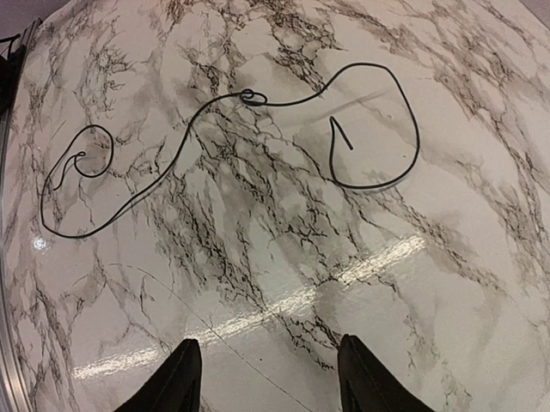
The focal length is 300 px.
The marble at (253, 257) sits 4 inches from the gripper's fingertips.
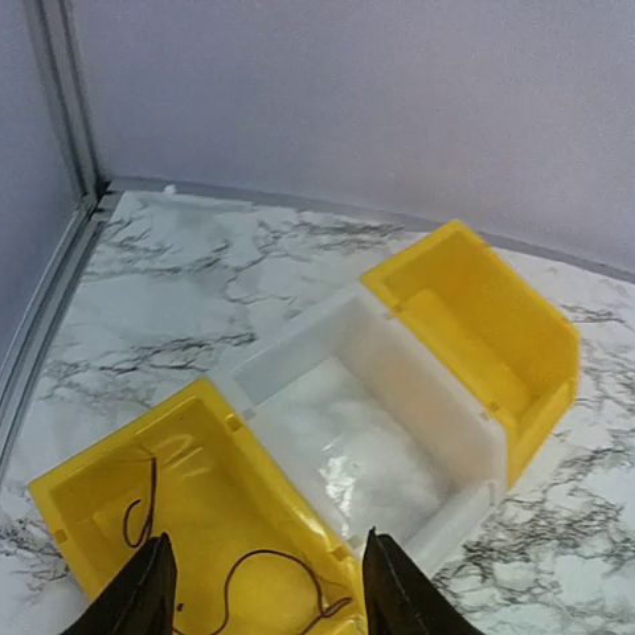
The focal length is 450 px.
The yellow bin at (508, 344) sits 13 inches from the gripper's fingertips.
